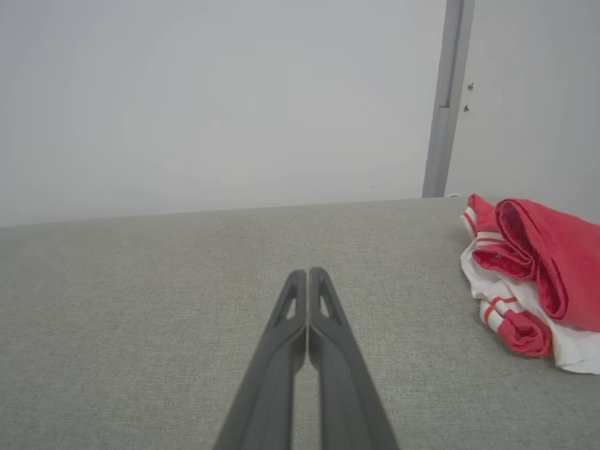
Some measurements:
camera to the spot at (409, 140) distance pls
A rough figure will do.
Answer: Roughly 0.59 m
So how far away from us is the spot at (39, 374) in this picture? A rough figure will do.
Answer: Roughly 0.23 m
Could you estimate how far the spot at (408, 369) is from the camera? A rough figure will do.
Answer: Roughly 0.21 m
How far from the camera would you say the spot at (132, 285) is? A rough figure will do.
Answer: Roughly 0.31 m
how far between the spot at (408, 369) and the spot at (320, 161)
A rough figure will do.
Answer: Roughly 0.46 m
What is the distance between the camera and the spot at (320, 161)? A rough figure will do.
Answer: Roughly 0.61 m
